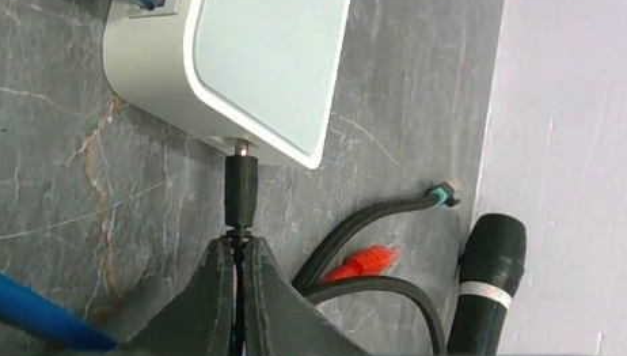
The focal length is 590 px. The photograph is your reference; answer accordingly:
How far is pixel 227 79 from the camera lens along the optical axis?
0.406 ft

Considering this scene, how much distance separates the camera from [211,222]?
16.0 cm

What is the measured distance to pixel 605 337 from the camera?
45.4 cm

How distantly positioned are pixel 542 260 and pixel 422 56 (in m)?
0.233

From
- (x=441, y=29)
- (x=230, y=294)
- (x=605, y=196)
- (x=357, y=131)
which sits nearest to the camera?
(x=230, y=294)

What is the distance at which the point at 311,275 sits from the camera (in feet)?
0.708

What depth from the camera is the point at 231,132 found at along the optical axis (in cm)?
13.6

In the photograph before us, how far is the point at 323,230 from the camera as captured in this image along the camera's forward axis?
0.757ft

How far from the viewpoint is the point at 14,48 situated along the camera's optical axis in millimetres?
99

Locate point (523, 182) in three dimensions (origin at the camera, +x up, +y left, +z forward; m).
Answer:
(-0.004, -0.171, 0.506)

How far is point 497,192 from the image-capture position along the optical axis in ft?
1.677

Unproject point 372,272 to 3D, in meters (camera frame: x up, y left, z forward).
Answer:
(-0.042, -0.025, 0.263)

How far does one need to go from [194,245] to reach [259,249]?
0.108 feet

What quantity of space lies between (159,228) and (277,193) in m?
0.060

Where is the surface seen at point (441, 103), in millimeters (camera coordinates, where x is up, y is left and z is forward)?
(46, -79, 379)

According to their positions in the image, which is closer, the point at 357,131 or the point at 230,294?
the point at 230,294

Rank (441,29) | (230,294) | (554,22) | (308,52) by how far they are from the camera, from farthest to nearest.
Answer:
(554,22) > (441,29) > (308,52) > (230,294)

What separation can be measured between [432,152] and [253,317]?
0.289 meters

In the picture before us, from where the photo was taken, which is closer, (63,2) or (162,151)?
(63,2)

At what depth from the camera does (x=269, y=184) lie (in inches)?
7.42

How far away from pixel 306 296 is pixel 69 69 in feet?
0.414

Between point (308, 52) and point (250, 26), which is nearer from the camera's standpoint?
point (250, 26)

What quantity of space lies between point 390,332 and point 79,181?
238mm
